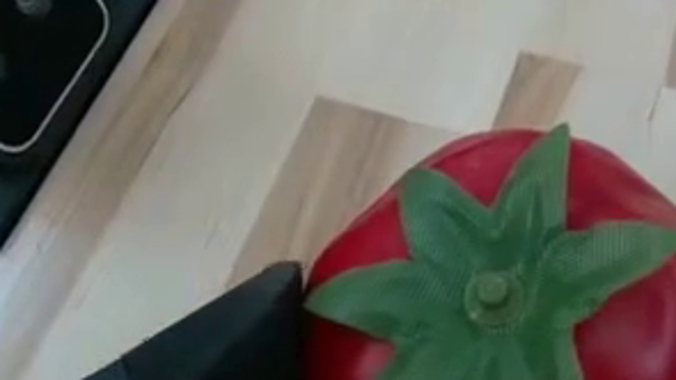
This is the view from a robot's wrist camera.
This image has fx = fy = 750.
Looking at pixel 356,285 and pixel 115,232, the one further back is pixel 115,232.
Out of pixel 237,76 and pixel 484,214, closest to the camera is pixel 484,214.
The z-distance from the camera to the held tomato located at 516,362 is 0.081 m.
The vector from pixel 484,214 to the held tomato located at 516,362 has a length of 0.020 m.
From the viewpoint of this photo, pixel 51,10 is 0.174 m away.
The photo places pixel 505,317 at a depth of 0.084 m.
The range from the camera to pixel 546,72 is 0.173 m.
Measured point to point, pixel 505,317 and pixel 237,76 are 0.124 m apart.
